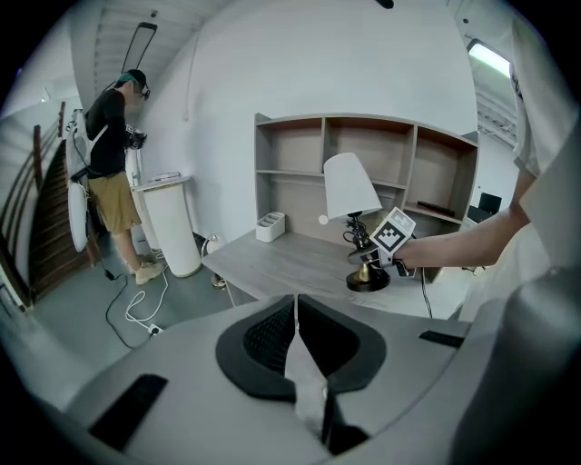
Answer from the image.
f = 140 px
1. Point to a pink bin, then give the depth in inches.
Not in this picture.
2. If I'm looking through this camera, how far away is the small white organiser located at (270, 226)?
26.1 inches.
